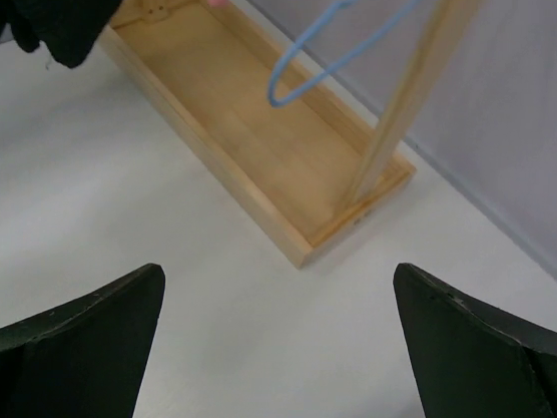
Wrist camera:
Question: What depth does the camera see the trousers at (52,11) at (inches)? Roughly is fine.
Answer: 15 in

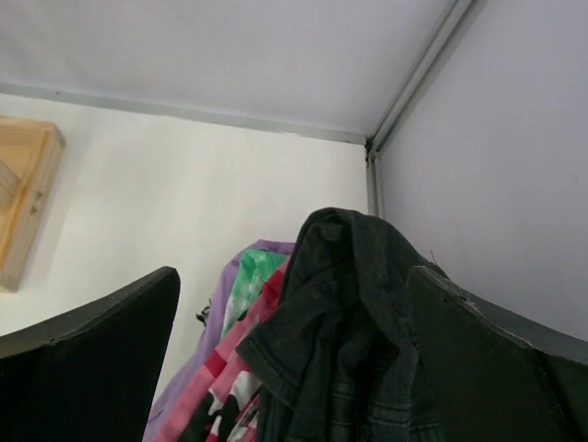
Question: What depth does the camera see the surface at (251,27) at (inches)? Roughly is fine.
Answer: 21 in

